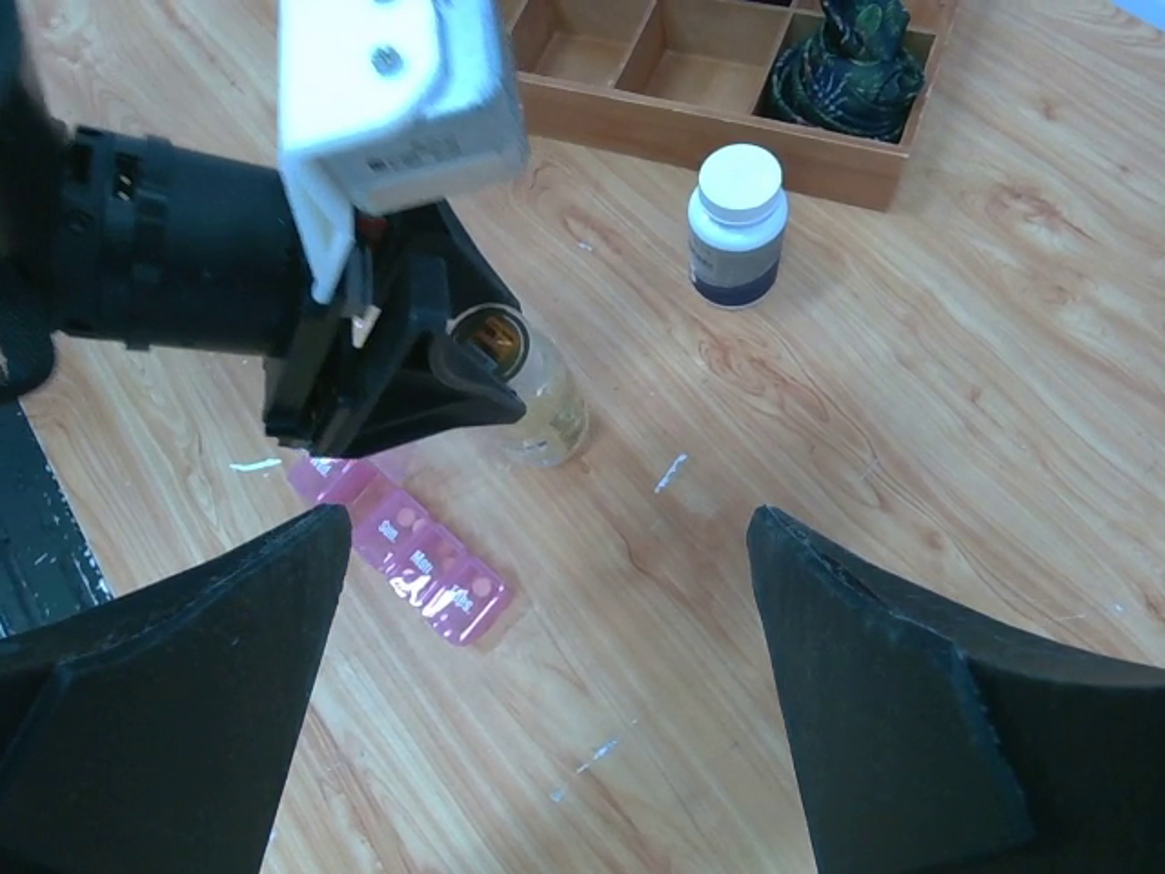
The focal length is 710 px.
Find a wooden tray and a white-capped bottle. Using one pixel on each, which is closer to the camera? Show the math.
Wooden tray: pixel (658, 81), depth ≈ 47.0 cm
White-capped bottle: pixel (738, 208), depth ≈ 33.4 cm
Compare the depths: 33.4 < 47.0
Closer to the camera: white-capped bottle
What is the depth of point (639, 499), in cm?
38.3
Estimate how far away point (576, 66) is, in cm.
49.0
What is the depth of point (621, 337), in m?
0.417
